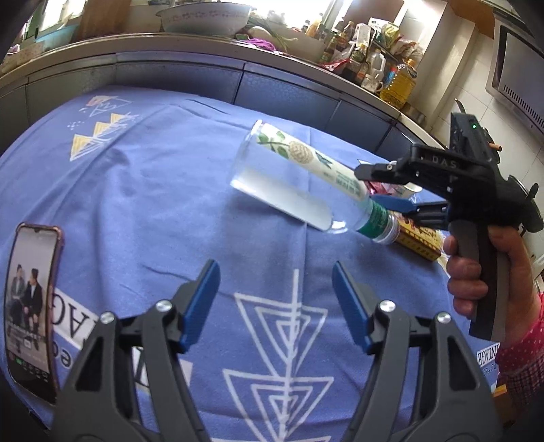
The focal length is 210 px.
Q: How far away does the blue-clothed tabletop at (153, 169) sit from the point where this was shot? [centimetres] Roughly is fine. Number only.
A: 20
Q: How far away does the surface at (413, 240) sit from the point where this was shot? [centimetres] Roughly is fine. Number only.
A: 25
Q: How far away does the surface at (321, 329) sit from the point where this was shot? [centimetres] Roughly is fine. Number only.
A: 15
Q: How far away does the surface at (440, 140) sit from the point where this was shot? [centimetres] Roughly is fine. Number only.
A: 99
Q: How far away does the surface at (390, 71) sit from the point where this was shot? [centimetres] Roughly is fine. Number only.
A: 85
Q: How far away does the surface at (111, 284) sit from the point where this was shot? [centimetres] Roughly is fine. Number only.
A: 11
